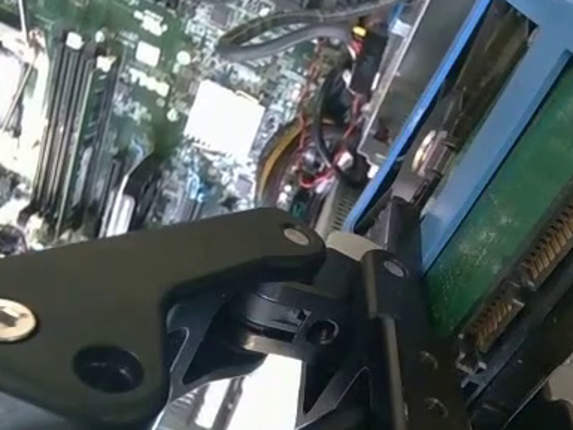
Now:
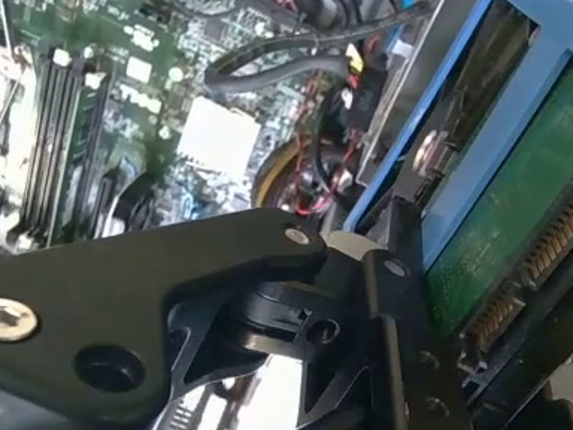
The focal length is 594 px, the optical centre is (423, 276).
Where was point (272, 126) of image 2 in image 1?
[275, 108]
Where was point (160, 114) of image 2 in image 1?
[167, 97]
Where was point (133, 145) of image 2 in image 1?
[141, 127]
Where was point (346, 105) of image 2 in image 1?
[348, 83]
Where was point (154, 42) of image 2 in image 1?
[163, 27]
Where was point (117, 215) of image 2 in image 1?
[127, 192]
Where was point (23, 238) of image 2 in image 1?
[33, 218]
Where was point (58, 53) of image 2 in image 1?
[71, 36]
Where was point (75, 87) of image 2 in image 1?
[86, 70]
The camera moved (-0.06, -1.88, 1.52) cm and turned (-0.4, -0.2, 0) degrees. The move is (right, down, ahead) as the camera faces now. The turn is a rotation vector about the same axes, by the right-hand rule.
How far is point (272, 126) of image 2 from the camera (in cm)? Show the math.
In image 1: (275, 108)
Lens distortion: small
With the camera's turn undone = (275, 108) rotated by (0.4, 0.2, 0) degrees = (277, 104)
Shift in y = 104 - 126 = -22 px
Pixels from centre = 104 - 276 = -172 px
Depth = (focal length * move down - pixels from centre * move ahead) / shift = (594 * (-1.88) - (-172) * 1.52) / (-22) = (-1116.72 - (-261.44)) / (-22) = -855.28 / (-22) = 38.9 cm
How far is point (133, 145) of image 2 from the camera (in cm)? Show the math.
In image 1: (141, 127)
Lens distortion: small
With the camera's turn undone = (141, 127) rotated by (0.4, 0.2, 0) degrees = (143, 123)
Shift in y = 123 - 145 = -22 px
Pixels from centre = 123 - 276 = -153 px
Depth = (focal length * move down - pixels from centre * move ahead) / shift = (594 * (-1.88) - (-153) * 1.52) / (-22) = (-1116.72 - (-232.56)) / (-22) = -884.16 / (-22) = 40.2 cm
